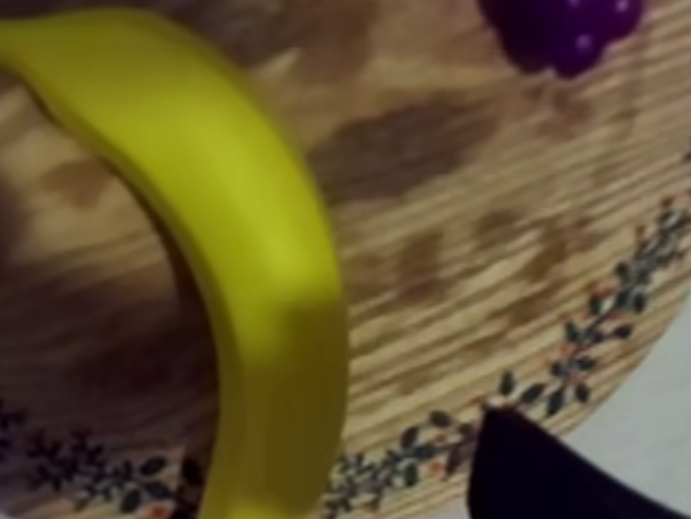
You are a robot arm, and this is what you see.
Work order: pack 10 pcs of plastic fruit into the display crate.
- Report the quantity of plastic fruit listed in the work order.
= 10 pcs
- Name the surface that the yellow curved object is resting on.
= A wood-grain board with a leafy border
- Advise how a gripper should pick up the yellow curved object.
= Grip gently across its middle
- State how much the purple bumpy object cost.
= Can't tell from the photo
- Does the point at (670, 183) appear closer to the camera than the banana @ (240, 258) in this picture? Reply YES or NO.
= NO
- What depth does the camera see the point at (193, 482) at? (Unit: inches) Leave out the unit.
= 8.2
